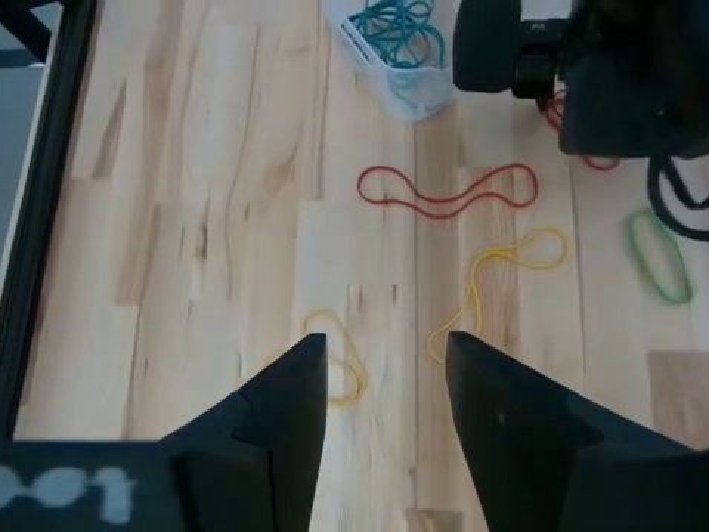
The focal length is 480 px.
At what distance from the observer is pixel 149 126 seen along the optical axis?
44.0 cm

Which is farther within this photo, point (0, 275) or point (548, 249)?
point (0, 275)

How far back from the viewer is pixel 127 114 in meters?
0.446

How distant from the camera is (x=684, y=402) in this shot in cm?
33.2

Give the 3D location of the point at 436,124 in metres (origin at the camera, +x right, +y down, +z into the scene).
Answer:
(0.069, -0.119, 0.407)

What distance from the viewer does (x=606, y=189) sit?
0.376m

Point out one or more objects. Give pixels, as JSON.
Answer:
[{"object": "yellow band", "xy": [480, 260]}]

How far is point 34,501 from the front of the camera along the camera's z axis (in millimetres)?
35

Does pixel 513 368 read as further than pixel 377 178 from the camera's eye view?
No

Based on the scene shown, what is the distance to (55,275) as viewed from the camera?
41.3 centimetres

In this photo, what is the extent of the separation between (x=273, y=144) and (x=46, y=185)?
0.211 meters

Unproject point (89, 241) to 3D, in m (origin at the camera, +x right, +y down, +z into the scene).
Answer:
(-0.234, -0.022, 0.417)

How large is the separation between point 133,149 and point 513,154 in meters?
0.335

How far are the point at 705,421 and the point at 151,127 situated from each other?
502 millimetres

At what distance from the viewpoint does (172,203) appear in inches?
16.42

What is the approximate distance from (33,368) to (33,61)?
1611mm

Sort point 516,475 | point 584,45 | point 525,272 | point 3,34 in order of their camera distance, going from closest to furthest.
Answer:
1. point 516,475
2. point 584,45
3. point 525,272
4. point 3,34

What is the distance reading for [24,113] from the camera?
1514 mm
